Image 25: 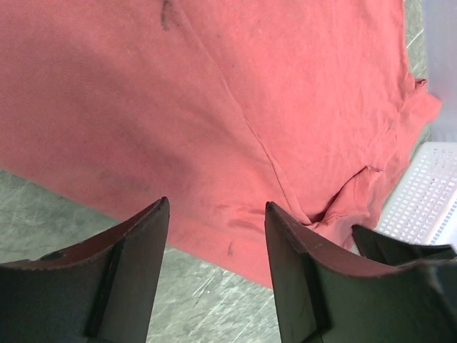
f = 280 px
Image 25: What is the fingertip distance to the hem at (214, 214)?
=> approximately 10.5 centimeters
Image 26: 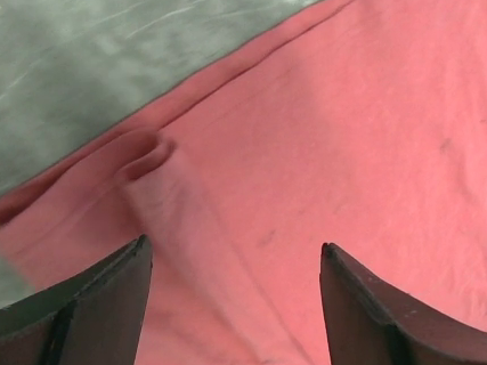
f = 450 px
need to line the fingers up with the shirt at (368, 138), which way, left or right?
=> right
